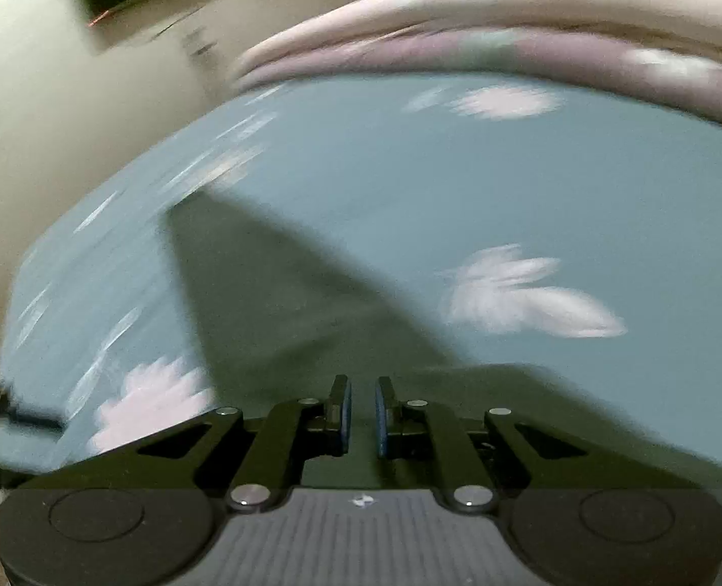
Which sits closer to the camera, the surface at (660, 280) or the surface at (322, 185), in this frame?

I'd say the surface at (660, 280).

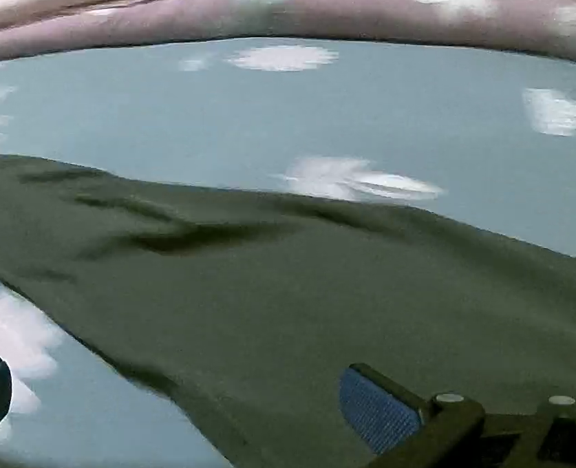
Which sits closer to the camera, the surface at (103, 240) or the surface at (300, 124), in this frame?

I'd say the surface at (103, 240).

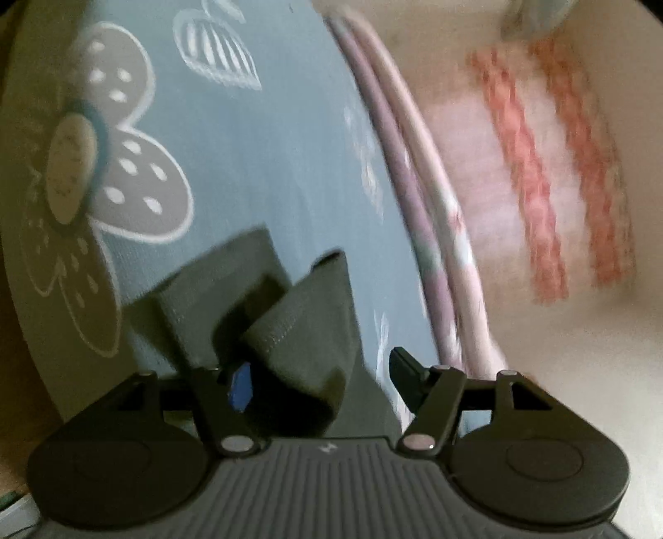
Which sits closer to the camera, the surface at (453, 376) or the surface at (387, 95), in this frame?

I'd say the surface at (453, 376).

